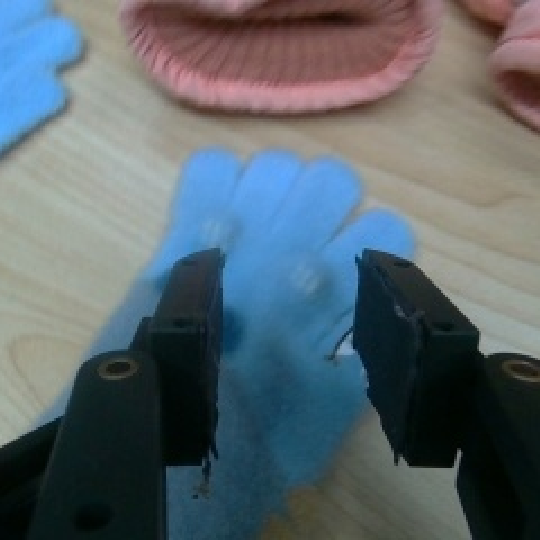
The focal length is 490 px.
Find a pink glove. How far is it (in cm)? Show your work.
Position in the image: (244, 55)
Edge pixels: (138, 56), (428, 56)
Apparent span = 428 - 138 = 290 px
Actual span: about 9.4 cm
Depth = focal length * actual span / apparent span = 490 * 9.4 / 290 = 15.9 cm
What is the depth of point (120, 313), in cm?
14.1
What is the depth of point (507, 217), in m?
0.16
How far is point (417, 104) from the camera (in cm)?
18.1
